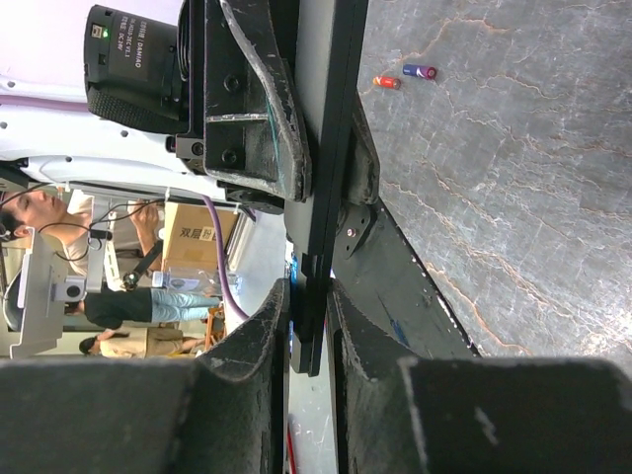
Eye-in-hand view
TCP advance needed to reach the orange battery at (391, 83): 30.6 centimetres
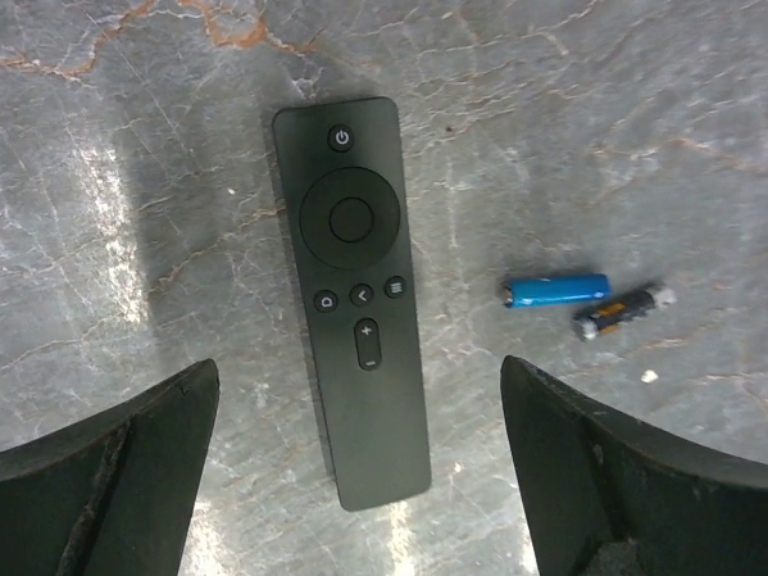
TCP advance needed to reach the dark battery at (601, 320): 4.5 centimetres
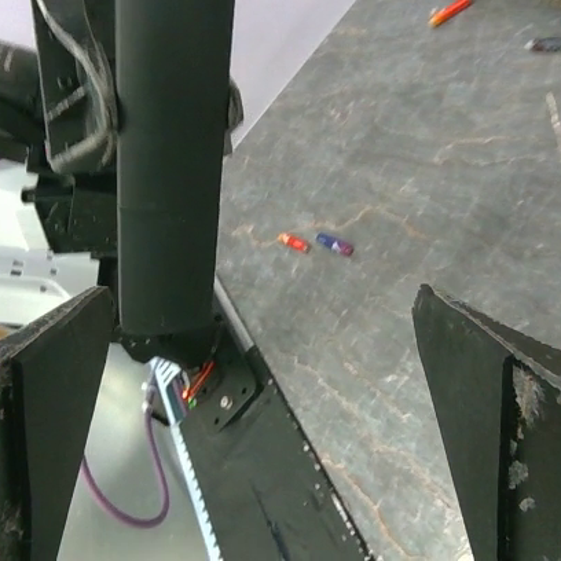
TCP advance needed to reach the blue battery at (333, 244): 23.1 centimetres
